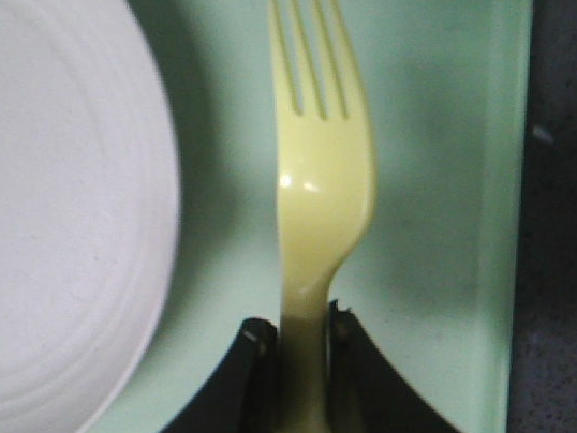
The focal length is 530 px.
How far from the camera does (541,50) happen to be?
0.16 m

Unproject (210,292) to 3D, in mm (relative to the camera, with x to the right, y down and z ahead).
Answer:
(-28, 27, 192)

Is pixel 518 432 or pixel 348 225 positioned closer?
pixel 348 225

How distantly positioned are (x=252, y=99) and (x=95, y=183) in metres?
0.07

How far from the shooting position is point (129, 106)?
0.587 ft

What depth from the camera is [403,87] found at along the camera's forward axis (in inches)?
6.69

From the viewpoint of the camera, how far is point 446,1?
16.5cm

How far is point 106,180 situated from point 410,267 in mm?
111

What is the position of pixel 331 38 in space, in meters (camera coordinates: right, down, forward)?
(0.010, -0.042, 0.124)

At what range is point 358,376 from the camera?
0.09 metres

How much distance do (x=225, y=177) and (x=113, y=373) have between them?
75 millimetres

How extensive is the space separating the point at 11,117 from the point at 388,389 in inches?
6.84

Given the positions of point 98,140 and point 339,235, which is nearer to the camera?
point 339,235

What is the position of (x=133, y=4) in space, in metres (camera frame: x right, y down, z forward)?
(-0.053, -0.073, 0.182)

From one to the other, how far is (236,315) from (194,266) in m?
0.02

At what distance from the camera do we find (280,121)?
120 millimetres

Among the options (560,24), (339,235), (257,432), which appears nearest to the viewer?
(257,432)

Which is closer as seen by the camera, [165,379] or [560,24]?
[560,24]

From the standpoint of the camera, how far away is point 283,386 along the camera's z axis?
0.11m

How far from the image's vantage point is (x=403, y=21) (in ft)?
0.55

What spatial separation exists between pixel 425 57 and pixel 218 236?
9.2 centimetres

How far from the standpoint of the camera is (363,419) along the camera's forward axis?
0.244 ft

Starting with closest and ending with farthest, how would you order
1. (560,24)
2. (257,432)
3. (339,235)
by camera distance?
(257,432) < (339,235) < (560,24)
